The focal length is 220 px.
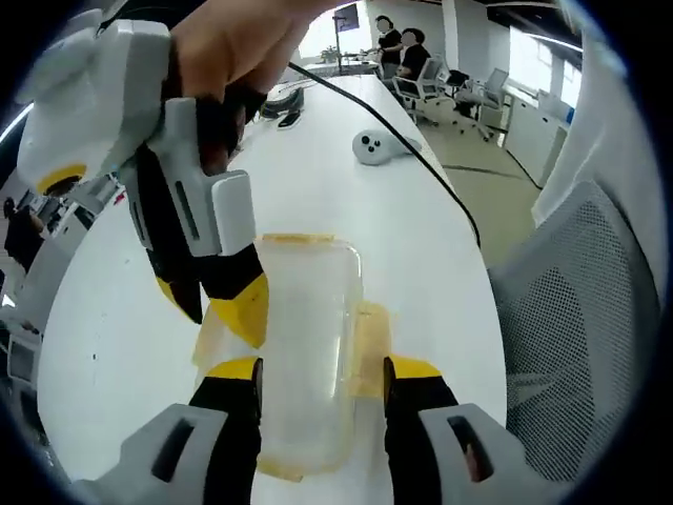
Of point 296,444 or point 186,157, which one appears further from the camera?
point 296,444

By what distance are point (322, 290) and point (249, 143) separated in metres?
0.493

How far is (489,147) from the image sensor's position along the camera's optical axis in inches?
77.25

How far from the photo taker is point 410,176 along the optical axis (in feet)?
1.133

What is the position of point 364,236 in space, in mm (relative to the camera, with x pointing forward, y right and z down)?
(276, 39, -23)

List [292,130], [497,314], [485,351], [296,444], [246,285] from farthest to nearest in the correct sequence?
[292,130] > [497,314] > [485,351] > [296,444] > [246,285]

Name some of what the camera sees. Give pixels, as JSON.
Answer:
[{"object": "clear container", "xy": [305, 337]}]

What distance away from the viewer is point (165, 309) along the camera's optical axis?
240 mm

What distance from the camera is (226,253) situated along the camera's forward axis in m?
0.081

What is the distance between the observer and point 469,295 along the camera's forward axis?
20.9cm

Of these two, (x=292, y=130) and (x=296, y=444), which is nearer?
(x=296, y=444)

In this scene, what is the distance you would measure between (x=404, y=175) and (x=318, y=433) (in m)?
0.379

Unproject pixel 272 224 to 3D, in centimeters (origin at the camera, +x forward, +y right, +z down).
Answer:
(30.9, -8.6, -4.3)

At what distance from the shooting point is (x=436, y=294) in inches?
8.52

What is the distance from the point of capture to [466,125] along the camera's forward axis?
231.6 cm

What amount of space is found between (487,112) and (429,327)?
3.185 meters

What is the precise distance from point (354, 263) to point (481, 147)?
8.956 ft

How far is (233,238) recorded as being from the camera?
0.082 metres
